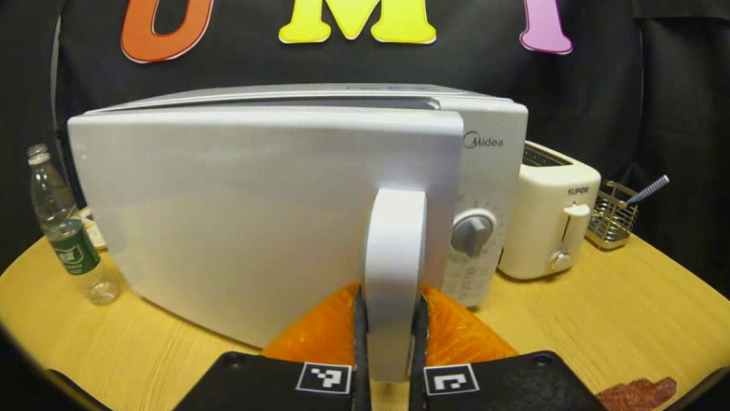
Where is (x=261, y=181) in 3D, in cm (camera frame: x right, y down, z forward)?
(-5.1, -1.2, 14.0)

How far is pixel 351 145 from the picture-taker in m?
0.125

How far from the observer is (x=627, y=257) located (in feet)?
1.067

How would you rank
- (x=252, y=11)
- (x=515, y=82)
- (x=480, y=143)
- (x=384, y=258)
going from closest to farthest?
1. (x=384, y=258)
2. (x=480, y=143)
3. (x=252, y=11)
4. (x=515, y=82)

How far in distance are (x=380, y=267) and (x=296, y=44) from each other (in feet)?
2.006

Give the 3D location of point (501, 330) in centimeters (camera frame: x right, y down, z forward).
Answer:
(13.4, 15.4, 26.2)

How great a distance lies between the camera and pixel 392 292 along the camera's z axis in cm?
11.8

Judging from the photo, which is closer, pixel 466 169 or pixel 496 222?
pixel 466 169

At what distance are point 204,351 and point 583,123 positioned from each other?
37.13 inches

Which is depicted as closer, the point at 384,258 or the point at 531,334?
the point at 384,258

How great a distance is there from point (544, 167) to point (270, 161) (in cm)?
28.9

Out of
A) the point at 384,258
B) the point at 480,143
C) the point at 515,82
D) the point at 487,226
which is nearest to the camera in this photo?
the point at 384,258

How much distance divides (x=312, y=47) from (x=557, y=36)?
62.6 cm

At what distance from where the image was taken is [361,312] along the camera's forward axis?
11.8 centimetres

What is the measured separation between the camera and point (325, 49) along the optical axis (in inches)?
21.71

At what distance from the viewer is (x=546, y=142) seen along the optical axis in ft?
2.146

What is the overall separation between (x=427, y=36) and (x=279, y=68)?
34.3 cm

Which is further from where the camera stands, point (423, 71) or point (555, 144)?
point (555, 144)

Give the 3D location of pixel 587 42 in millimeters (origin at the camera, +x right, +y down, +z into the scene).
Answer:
(602, -482, 518)

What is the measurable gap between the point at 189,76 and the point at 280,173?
598 mm

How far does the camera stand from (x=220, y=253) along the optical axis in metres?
0.174

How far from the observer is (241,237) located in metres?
0.162

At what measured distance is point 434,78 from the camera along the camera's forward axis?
593 mm
